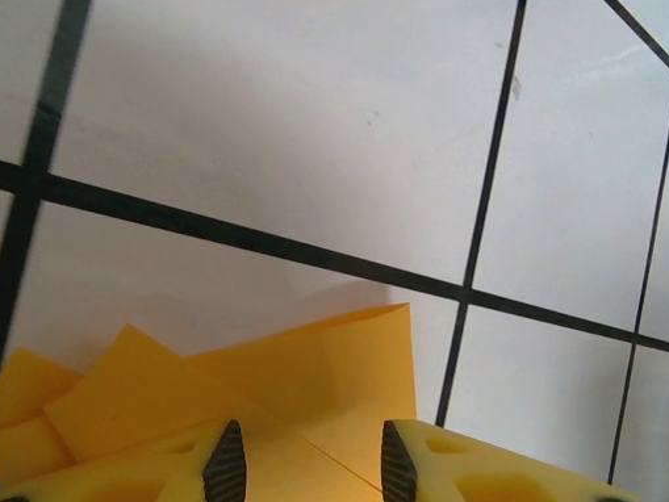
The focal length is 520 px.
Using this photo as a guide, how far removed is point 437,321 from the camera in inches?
4.97

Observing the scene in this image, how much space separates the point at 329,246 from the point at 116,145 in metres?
0.04

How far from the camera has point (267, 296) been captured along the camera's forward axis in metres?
0.10

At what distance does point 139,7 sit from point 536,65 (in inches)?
4.24

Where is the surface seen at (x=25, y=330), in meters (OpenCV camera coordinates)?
(-0.045, 0.011, 0.072)

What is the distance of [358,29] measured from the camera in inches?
4.14

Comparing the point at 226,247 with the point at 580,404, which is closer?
the point at 226,247

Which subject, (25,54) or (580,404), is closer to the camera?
(25,54)

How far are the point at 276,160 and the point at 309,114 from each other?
1.2cm

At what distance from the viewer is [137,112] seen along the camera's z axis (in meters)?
0.08

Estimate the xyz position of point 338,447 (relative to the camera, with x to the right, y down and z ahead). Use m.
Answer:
(0.001, 0.041, 0.108)

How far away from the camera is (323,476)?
107mm

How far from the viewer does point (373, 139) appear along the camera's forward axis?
110mm

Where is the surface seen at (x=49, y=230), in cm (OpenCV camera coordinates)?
(-4.2, -0.3, 7.3)

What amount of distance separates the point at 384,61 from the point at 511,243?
0.204 ft

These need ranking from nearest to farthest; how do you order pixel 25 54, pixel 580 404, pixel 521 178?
1. pixel 25 54
2. pixel 521 178
3. pixel 580 404

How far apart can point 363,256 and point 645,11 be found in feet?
0.48

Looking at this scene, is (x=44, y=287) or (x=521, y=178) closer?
(x=44, y=287)

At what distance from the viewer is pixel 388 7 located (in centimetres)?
11.0

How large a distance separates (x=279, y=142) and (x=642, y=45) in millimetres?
150

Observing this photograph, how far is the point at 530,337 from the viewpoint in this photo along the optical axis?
0.15 meters

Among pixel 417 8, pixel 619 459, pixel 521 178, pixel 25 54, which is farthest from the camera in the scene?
pixel 619 459

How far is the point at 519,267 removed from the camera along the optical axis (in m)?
0.15
